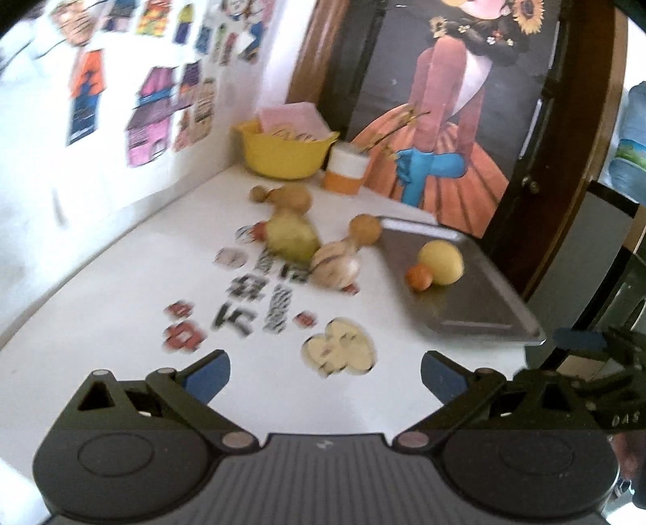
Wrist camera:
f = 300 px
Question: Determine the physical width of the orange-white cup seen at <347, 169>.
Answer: 7.8cm

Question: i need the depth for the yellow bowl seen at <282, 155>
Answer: 52.6cm

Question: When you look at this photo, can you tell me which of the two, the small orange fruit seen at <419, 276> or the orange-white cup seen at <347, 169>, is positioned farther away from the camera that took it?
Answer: the orange-white cup

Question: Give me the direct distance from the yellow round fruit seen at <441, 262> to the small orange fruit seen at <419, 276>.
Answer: 3.7cm

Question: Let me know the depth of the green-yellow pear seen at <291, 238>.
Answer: 31.3cm

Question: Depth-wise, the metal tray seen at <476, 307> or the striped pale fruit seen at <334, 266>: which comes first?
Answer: the striped pale fruit

